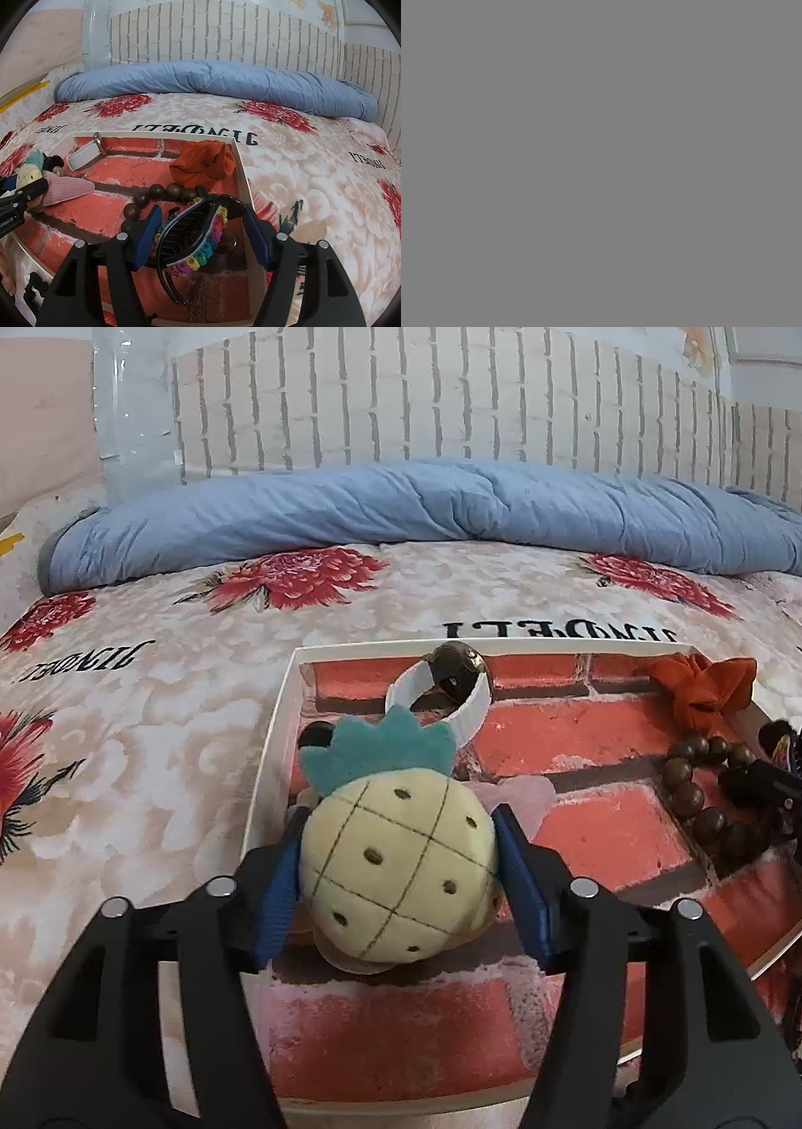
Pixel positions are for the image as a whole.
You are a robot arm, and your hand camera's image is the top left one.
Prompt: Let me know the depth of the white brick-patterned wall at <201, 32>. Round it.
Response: Approximately 73 centimeters.

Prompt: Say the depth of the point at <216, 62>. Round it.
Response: It's 61 centimeters away.

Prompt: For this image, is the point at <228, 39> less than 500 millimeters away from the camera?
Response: No.

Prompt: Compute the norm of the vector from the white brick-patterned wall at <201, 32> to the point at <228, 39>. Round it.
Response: That's roughly 18 centimeters.

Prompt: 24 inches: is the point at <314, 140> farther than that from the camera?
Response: No.

